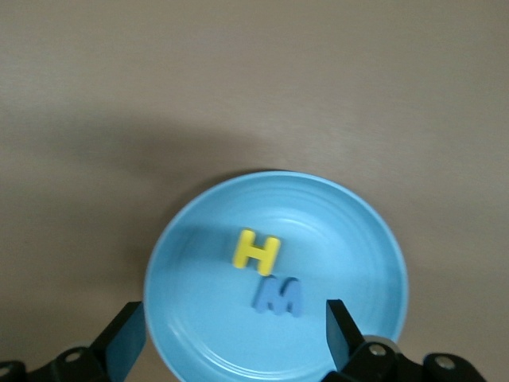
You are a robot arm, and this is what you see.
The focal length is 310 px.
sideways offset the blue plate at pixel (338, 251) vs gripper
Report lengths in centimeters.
Close to 7.7 centimeters to the right.
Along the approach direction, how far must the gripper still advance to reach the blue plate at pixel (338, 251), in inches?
Around 3.3 inches to go.
